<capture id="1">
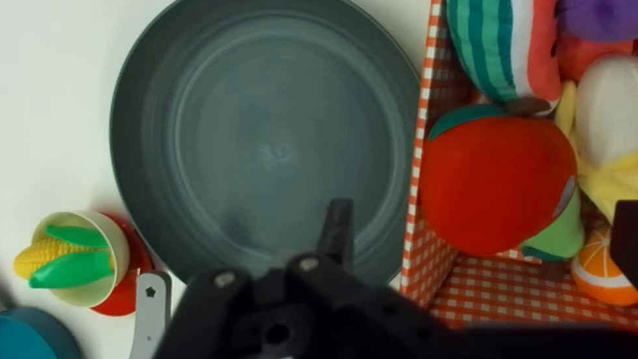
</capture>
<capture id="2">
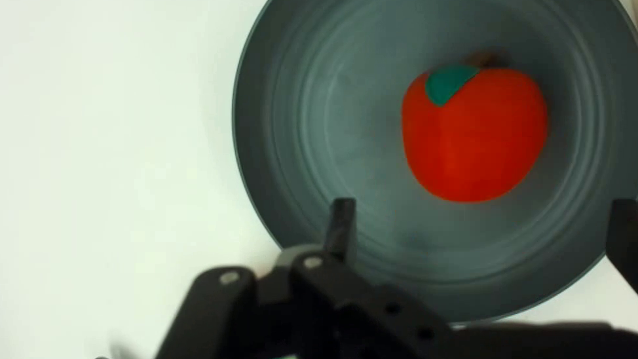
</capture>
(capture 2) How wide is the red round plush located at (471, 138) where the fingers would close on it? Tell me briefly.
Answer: Maybe 3.2 inches.
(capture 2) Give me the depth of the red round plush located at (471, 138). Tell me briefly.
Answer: Depth: 9.6 inches.
